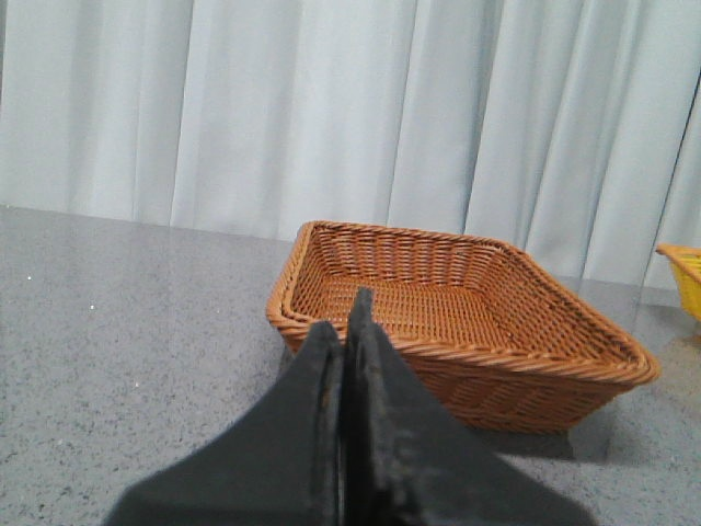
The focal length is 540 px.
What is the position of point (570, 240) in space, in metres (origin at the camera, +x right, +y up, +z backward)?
(0.329, -0.003, -0.812)

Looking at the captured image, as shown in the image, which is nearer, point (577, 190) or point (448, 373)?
point (448, 373)

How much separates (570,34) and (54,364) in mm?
724

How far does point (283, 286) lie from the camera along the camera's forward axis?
1.218 feet

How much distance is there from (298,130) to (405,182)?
0.559 feet

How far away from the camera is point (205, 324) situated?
458mm

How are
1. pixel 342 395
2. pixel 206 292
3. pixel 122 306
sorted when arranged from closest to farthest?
pixel 342 395
pixel 122 306
pixel 206 292

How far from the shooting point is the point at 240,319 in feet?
1.580

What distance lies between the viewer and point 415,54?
0.736 m

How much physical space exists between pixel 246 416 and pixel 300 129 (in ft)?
2.334

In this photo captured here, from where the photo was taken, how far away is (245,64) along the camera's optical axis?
74.0 cm

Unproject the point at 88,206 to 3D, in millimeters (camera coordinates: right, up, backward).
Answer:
(-382, 47, -785)

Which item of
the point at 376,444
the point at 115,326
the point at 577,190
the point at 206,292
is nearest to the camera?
the point at 376,444

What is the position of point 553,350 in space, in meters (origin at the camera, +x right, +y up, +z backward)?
(0.157, -0.086, -0.419)

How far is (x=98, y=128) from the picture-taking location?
0.758 m

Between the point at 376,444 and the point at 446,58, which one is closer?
the point at 376,444

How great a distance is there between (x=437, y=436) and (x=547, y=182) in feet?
2.507

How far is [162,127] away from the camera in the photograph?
0.756 m

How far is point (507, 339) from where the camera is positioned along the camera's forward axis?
481 millimetres

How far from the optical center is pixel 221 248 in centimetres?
71.9

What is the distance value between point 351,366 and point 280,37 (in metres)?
0.698

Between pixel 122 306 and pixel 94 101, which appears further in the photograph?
pixel 94 101

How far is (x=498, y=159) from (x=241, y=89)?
37.5 cm
